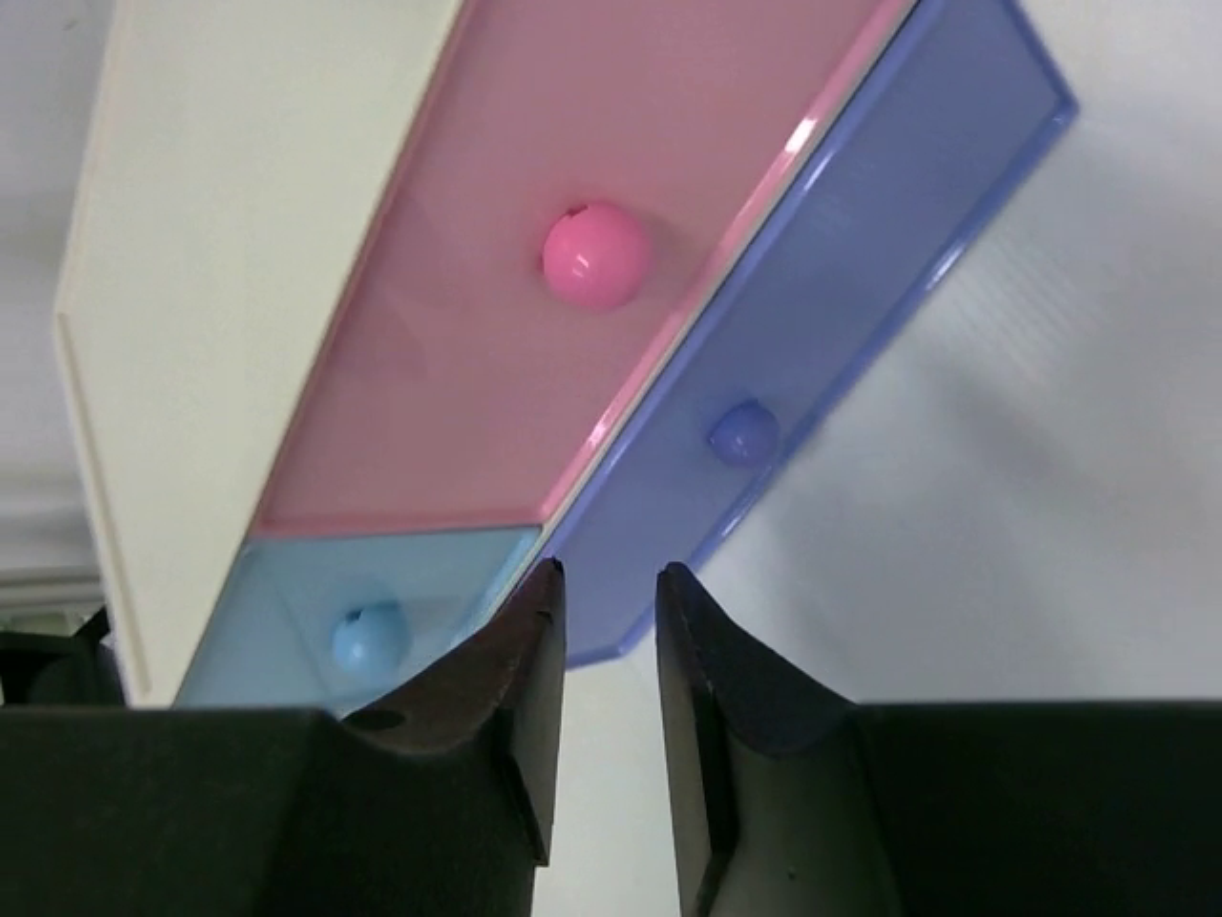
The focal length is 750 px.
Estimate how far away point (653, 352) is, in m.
0.166
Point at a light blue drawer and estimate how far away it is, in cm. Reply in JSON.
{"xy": [325, 621], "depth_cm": 18.3}
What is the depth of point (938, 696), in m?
0.206
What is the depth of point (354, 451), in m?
0.145
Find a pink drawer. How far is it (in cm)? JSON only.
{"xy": [468, 390], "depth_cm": 14.9}
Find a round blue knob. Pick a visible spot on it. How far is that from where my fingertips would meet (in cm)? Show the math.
Where the fingertips would meet: pixel (610, 577), depth ≈ 14.9 cm
Round blue knob: pixel (371, 640), depth ≈ 19.3 cm
Forward = object depth − fingertip depth = 19.3 − 14.9 = 4.4 cm
Right of the fingertips ≈ -6.2 cm
Down from the fingertips ≈ 2.3 cm
Straight-line distance = √(forward² + right² + down²) = √(4.4² + (-6.2)² + 2.3²) = 7.9 cm
